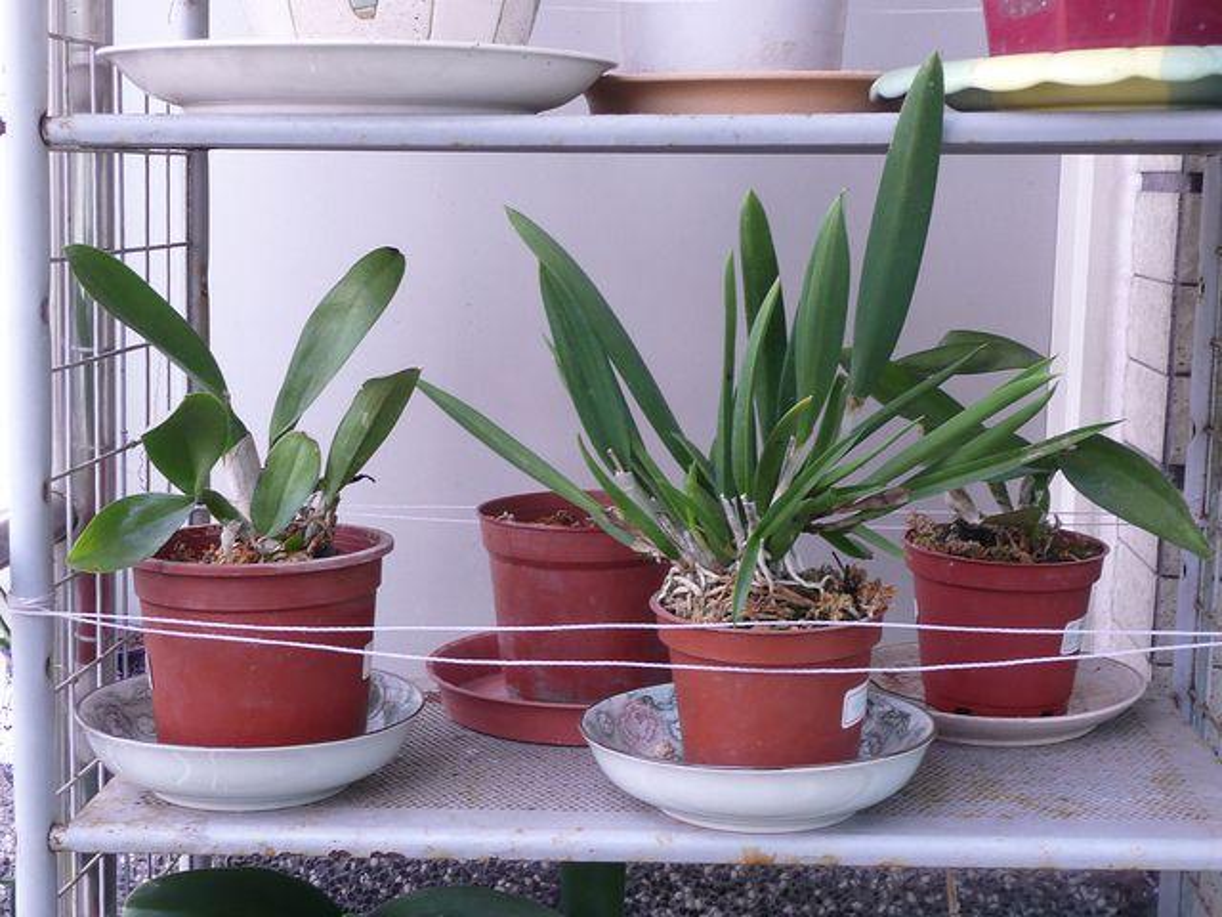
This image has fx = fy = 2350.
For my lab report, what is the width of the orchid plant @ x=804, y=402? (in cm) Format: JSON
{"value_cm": 31.9}
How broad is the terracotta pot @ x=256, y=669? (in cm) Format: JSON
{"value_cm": 11.4}
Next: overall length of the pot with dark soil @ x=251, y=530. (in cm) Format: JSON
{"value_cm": 23.3}
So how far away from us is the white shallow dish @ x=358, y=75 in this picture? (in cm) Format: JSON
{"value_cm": 109.7}
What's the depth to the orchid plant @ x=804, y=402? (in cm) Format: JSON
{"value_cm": 106.6}
